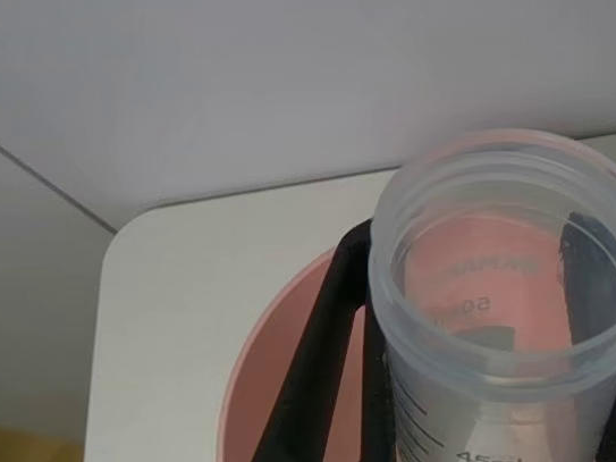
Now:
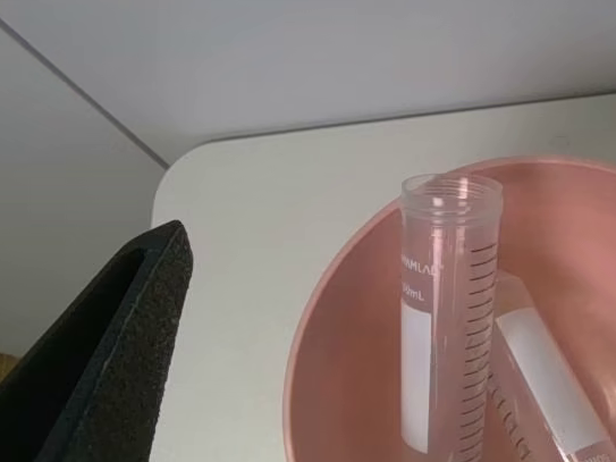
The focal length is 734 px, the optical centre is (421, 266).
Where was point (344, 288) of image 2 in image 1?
[276, 341]
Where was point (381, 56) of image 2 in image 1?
[309, 124]
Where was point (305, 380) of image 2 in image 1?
[242, 428]
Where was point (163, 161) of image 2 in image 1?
[111, 227]
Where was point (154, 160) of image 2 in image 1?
[101, 226]
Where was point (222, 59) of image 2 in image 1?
[161, 133]
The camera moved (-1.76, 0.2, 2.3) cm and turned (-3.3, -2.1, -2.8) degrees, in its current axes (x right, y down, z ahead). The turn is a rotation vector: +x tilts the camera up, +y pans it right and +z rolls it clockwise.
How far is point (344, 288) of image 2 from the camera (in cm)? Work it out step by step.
In image 1: (276, 341)
Lens distortion: small
Without the rotation = (276, 341) rotated by (3.3, 2.1, 2.8) degrees = (302, 292)
Parallax in x = 302 − 344 = -42 px
Pixels from centre = 302 − 421 = -119 px
Depth = (focal length × move right − pixels from centre × move ahead) ÷ parallax = (734 × (-1.76) − (-119) × 2.3) ÷ (-42) = (-1291.84 − (-273.7)) ÷ (-42) = -1018.14 ÷ (-42) = 24.2 cm
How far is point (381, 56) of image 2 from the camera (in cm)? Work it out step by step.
In image 1: (309, 124)
Lens distortion: small
Without the rotation = (309, 124) rotated by (3.3, 2.1, 2.8) degrees = (343, 76)
Parallax in x = 343 − 381 = -38 px
Pixels from centre = 343 − 421 = -78 px
Depth = (focal length × move right − pixels from centre × move ahead) ÷ parallax = (734 × (-1.76) − (-78) × 2.3) ÷ (-38) = (-1291.84 − (-179.4)) ÷ (-38) = -1112.44 ÷ (-38) = 29.3 cm
